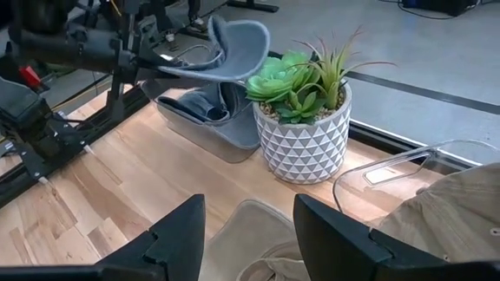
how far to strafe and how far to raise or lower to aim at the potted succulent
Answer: 3.2 inches to the right and 0.2 inches up
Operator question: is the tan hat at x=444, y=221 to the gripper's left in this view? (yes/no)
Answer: No
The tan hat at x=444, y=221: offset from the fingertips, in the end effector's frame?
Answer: 9.0 inches to the right, 4.7 inches down and 6.5 inches forward
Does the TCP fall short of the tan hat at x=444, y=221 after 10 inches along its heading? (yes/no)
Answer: No
